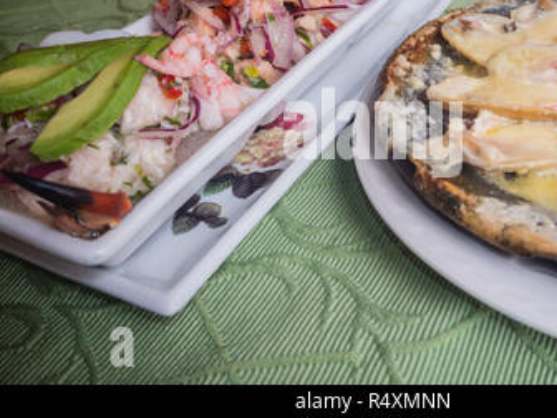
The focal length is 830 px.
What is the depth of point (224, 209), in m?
0.367
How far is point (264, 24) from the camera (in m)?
0.442
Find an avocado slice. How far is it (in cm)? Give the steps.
Pixel: (95, 105)
Edges: (40, 158), (166, 37)
Apparent size = sqrt((166 - 40)^2 + (158 - 37)^2) = 175 px
Actual size ≈ 7.5 cm
Depth = focal length * actual size / apparent size = 830 * 7.5 / 175 = 35.6 cm
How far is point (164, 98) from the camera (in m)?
0.382
